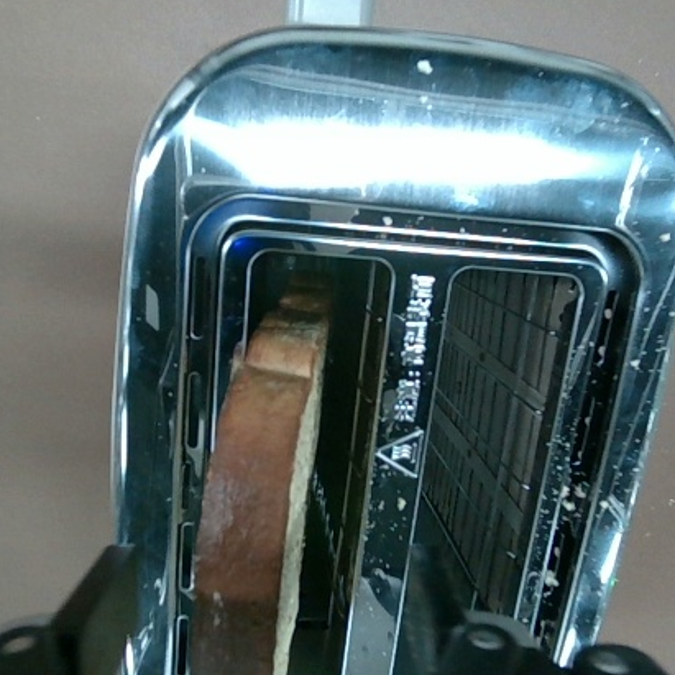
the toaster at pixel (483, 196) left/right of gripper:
right
